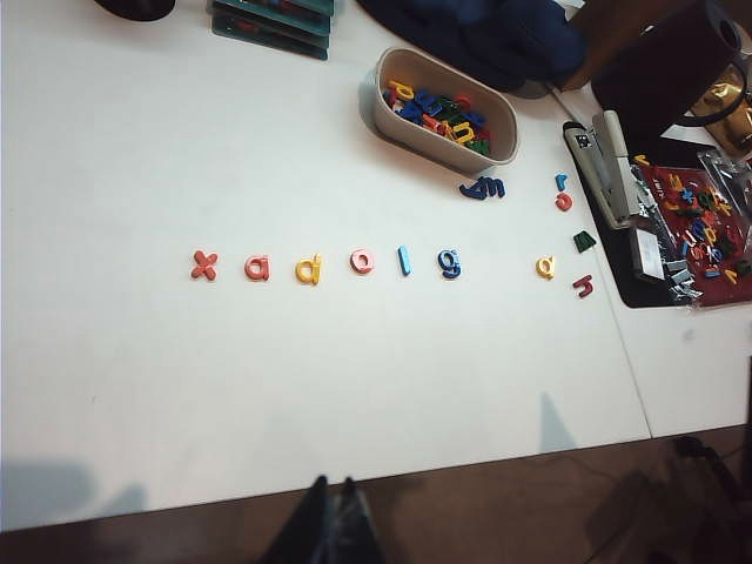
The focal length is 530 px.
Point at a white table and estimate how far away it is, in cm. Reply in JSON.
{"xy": [141, 141], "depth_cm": 49.1}
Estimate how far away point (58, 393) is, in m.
0.390
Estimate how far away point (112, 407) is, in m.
0.401
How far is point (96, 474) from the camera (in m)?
0.381
